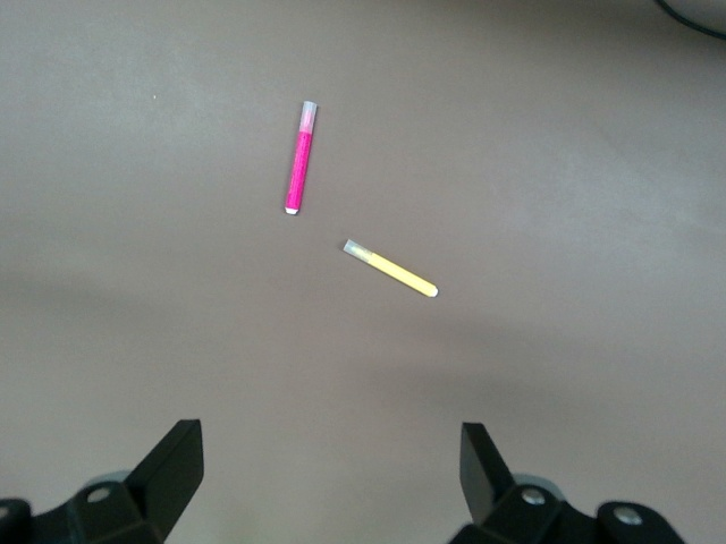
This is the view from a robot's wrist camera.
How far does the camera sit from the spot at pixel (14, 411) (cm)? Leave out the unit. 56.8
How far does the camera sit from the spot at pixel (195, 379) (cm)? Leave out the unit. 57.4
What's the depth to the spot at pixel (634, 177) (cm)? Leave out the unit. 55.9
